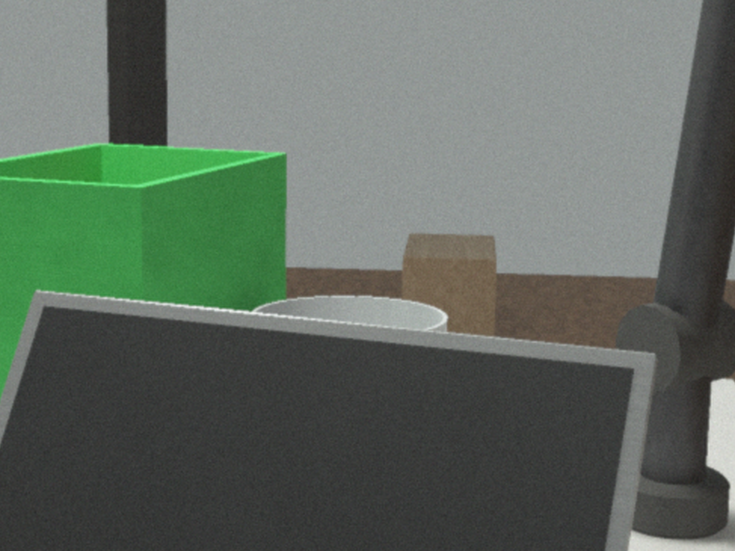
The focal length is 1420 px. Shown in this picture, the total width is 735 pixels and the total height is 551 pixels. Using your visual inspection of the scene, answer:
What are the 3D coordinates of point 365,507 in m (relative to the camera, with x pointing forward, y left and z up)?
(0.693, 0.001, -0.113)

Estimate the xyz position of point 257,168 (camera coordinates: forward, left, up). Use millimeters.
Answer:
(1287, 99, 97)

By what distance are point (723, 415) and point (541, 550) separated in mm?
670

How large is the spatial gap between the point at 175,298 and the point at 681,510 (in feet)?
1.418

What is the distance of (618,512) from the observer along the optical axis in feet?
2.146

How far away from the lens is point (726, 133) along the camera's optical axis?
3.018 feet

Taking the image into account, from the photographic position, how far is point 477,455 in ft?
2.250

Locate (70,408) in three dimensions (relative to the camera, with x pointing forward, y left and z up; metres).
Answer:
(0.769, 0.160, -0.071)

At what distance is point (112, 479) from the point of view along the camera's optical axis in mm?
744

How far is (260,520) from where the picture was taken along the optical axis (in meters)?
0.708

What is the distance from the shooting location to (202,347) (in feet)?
2.485

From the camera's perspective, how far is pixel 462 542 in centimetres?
67.1

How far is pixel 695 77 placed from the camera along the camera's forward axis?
926mm

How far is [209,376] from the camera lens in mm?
749
